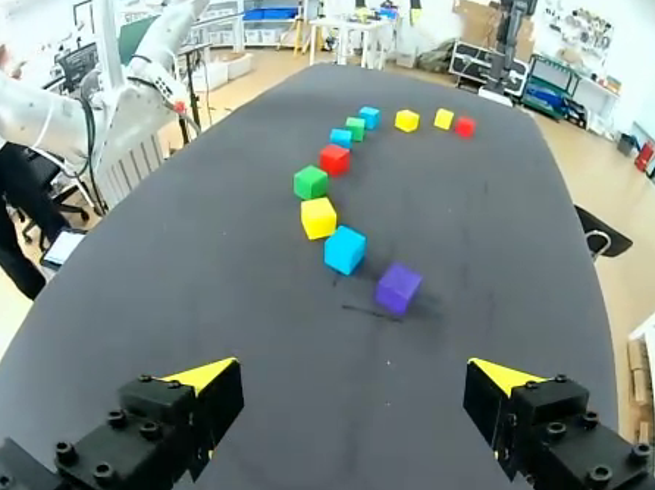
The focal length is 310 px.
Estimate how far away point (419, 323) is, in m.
0.28
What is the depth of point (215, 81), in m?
2.41
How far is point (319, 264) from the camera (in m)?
0.31
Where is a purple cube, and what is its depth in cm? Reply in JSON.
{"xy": [398, 286], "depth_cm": 26.9}
